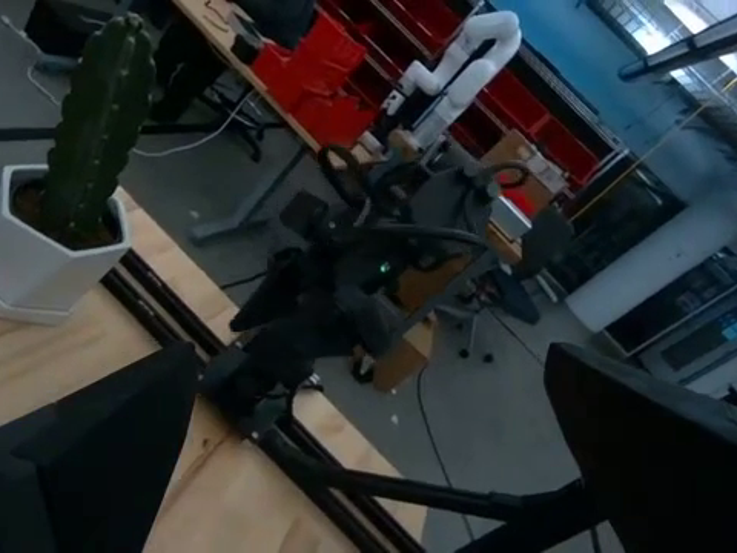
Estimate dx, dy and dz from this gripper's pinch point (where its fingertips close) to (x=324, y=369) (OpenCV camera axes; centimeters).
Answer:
(-22.2, 44.0, 234.3)

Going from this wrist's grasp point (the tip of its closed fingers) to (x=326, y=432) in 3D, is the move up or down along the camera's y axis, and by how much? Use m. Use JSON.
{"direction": "down", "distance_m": 0.228}

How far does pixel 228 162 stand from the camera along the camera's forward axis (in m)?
3.235

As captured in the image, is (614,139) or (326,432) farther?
(614,139)

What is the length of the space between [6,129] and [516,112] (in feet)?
11.783

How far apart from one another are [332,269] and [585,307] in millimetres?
5786

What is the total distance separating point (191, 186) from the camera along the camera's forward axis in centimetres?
272.3

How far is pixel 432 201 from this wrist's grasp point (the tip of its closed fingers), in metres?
0.314

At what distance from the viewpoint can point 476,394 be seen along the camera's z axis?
11.505 ft

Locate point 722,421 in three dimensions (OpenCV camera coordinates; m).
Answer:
(0.050, 0.020, 0.073)

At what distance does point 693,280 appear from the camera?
5.356 m

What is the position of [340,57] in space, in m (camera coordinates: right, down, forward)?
(-0.119, -0.891, 2.024)

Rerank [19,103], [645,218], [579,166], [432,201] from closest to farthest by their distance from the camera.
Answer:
[432,201] < [19,103] < [579,166] < [645,218]

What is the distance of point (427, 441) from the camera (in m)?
2.659

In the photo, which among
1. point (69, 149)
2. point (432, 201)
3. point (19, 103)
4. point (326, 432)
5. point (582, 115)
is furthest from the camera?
point (582, 115)

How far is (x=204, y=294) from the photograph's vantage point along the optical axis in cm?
80.0

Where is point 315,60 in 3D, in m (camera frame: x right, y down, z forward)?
(-0.218, -0.877, 2.013)

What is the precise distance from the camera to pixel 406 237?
0.414 metres

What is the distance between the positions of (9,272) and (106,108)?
0.219 meters

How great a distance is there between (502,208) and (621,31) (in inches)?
132.17

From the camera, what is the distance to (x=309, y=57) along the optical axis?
2.015 meters

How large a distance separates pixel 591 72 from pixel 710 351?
3158mm

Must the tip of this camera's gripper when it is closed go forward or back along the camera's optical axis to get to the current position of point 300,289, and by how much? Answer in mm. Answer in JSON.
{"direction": "forward", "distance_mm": 366}

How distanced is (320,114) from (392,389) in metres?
1.463

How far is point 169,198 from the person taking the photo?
8.236 ft

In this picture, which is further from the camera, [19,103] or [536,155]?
[536,155]

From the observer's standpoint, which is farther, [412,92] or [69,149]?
[412,92]
